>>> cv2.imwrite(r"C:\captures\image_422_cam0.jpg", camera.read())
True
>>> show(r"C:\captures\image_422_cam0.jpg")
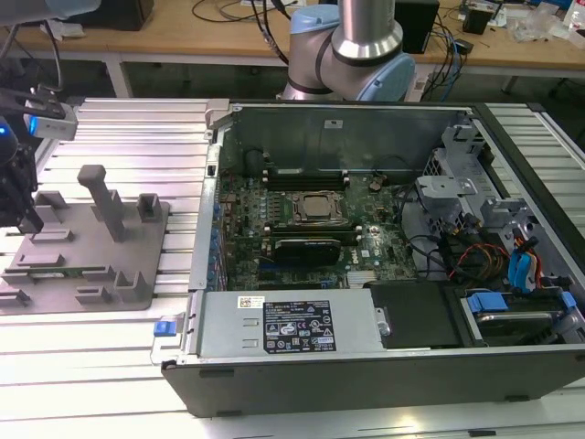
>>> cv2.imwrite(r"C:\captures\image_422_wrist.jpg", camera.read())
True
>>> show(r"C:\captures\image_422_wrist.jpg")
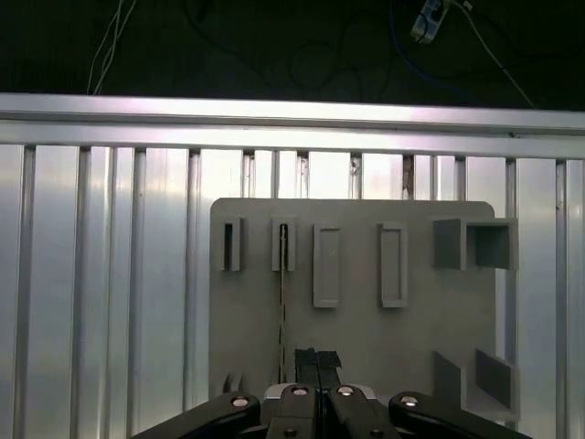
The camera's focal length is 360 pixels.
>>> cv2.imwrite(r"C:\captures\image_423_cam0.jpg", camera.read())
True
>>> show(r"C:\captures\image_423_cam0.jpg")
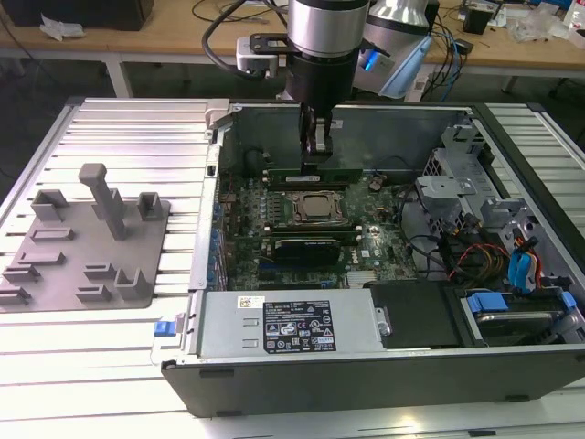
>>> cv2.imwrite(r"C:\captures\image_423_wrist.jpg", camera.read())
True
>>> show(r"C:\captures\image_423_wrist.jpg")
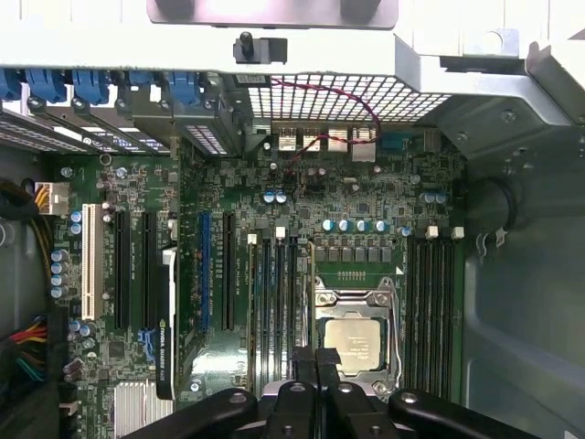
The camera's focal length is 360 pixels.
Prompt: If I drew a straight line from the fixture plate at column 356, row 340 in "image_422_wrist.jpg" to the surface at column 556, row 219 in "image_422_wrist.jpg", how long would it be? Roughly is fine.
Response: 181 mm

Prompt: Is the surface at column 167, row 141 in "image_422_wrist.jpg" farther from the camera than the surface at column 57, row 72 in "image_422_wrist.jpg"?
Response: no

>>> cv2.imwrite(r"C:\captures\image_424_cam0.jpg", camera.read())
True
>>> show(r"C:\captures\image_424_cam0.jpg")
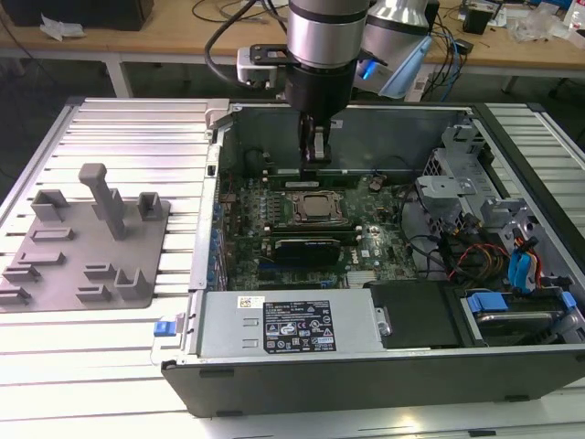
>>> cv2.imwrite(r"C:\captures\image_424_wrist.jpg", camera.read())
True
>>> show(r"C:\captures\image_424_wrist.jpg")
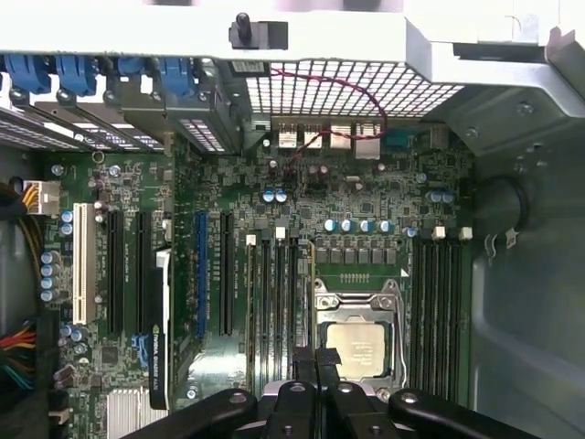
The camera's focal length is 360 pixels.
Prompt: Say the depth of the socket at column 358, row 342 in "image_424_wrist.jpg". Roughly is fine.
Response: 267 mm

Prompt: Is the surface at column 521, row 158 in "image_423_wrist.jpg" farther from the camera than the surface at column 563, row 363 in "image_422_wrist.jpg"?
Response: no

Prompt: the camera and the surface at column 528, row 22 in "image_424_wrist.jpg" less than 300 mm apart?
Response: yes

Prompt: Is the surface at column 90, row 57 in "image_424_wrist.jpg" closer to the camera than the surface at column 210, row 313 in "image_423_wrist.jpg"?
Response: yes

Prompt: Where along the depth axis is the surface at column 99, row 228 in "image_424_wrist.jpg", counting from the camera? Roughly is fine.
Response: 266 mm

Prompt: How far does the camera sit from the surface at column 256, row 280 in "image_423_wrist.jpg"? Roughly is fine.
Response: 281 mm

